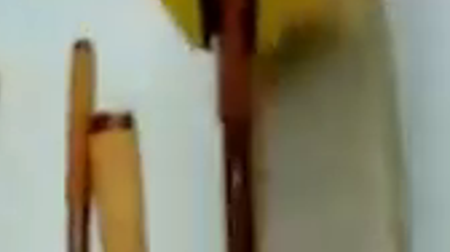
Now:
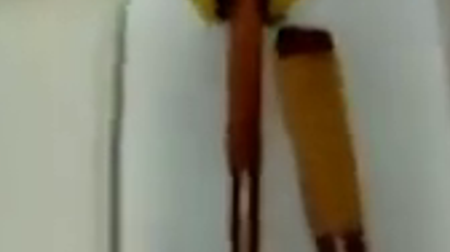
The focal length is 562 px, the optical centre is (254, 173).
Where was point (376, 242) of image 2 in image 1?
out of view
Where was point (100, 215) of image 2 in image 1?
out of view
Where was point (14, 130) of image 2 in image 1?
out of view
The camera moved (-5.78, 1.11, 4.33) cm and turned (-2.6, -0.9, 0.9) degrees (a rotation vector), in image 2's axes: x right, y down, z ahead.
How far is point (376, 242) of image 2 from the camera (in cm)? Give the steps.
Match in image 1: out of view, so can't triangulate
Depth by eye ≈ 13.4 cm
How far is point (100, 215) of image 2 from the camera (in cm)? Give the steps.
Match in image 1: out of view, so can't triangulate
Depth by eye ≈ 13.8 cm
